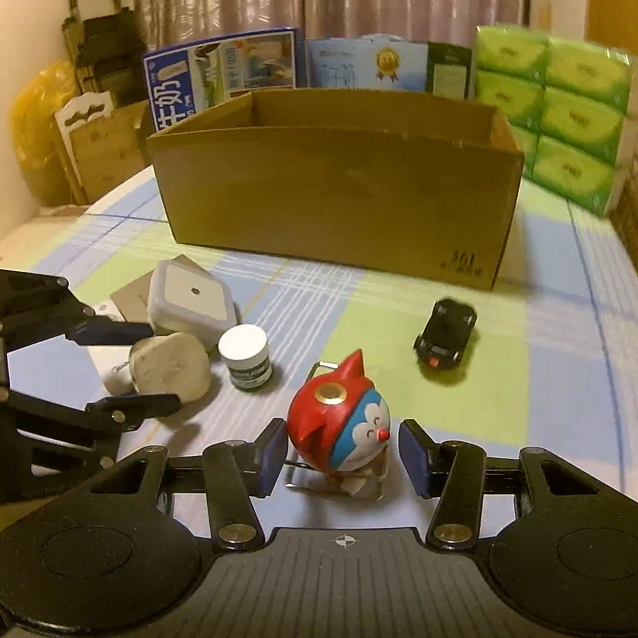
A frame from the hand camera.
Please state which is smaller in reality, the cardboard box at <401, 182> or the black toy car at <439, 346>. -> the black toy car
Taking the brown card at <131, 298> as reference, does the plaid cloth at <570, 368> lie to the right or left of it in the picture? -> right
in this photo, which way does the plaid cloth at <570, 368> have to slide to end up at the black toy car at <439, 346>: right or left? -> left
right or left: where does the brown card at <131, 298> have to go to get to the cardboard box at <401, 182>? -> right
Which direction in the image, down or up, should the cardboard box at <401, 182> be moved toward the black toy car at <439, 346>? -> down
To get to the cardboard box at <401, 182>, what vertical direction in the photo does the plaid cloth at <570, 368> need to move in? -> up
